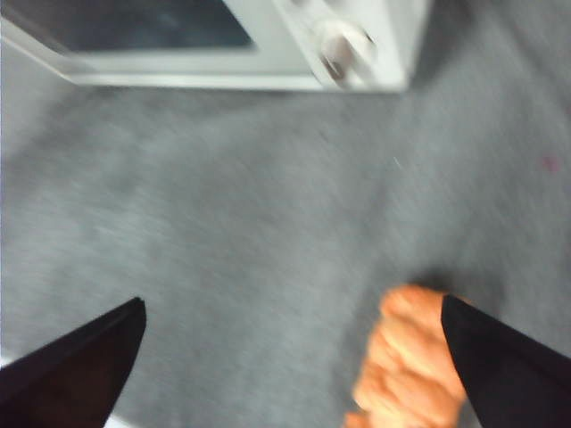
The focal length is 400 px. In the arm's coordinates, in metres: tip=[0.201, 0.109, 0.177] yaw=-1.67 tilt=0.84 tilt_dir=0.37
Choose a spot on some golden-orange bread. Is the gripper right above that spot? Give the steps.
Golden-orange bread: pixel (409, 300)
Going straight down, the gripper lands at: (388, 335)
Offset right in the image ≈ 0.012 m
Offset up in the image ≈ 0.019 m
Image right, in the arm's axes = (cos(yaw), sin(yaw)) = (cos(-1.67), sin(-1.67)) = (-0.099, -0.995)
Image up, in the arm's axes = (-sin(yaw), cos(yaw)) = (0.995, -0.099)
Move = offset right × image right + offset up × image up = 0.012 × (-0.099, -0.995) + 0.019 × (0.995, -0.099) = (0.018, -0.014) m
Goal = tip + move = (0.201, 0.109) + (0.018, -0.014) = (0.219, 0.095) m
Distance to move = √(0.018² + (-0.014)²) = 0.023 m
Lined up (within 0.02 m)? 0.023 ≥ 0.02, so no
